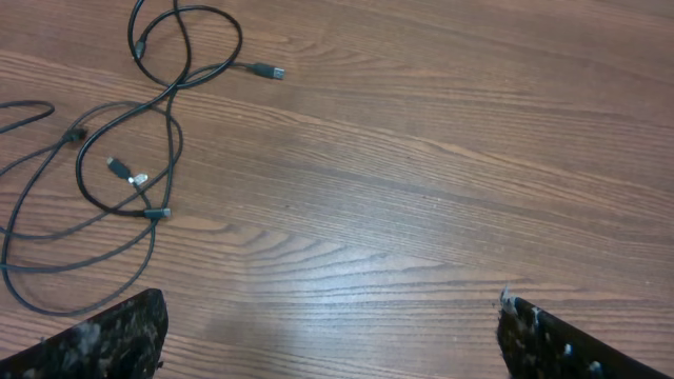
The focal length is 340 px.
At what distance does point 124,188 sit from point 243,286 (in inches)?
6.86

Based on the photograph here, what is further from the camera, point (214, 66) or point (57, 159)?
point (214, 66)

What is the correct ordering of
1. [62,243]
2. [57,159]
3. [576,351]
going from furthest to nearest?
[57,159]
[62,243]
[576,351]

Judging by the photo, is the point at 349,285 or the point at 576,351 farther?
the point at 349,285

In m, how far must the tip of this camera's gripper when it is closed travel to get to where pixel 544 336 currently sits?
0.05

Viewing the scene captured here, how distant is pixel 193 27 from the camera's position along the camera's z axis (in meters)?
0.47

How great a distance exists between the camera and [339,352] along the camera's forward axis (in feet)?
1.16

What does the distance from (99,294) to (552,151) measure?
1.927ft

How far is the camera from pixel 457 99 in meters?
0.49

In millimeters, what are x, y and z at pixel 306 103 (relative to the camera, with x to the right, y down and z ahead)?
(-41, -115, 454)

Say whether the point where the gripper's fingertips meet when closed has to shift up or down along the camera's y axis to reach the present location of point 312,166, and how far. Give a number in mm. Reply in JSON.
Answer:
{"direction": "up", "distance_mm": 62}

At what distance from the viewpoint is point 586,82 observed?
0.55 metres

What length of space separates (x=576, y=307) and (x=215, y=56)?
0.56m

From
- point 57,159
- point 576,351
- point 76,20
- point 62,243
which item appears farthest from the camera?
point 76,20

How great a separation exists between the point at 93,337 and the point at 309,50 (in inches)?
18.83

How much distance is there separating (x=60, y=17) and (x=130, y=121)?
0.623ft

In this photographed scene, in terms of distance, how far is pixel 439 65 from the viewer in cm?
51.3

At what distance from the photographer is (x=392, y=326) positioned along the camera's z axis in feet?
1.21

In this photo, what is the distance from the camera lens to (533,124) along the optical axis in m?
0.50

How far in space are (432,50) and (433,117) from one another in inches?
4.84

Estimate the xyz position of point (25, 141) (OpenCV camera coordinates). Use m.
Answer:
(-0.354, -0.055, 0.383)

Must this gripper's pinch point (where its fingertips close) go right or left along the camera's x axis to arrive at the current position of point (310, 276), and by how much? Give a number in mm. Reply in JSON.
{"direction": "left", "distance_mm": 30}

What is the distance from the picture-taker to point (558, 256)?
428 millimetres

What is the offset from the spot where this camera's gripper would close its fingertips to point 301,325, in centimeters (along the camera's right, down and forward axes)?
(-3.7, 10.8, 26.2)

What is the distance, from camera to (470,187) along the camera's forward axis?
444 mm

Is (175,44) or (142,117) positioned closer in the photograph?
(142,117)

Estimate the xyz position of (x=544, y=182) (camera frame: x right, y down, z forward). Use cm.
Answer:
(28.3, -1.0, 46.5)
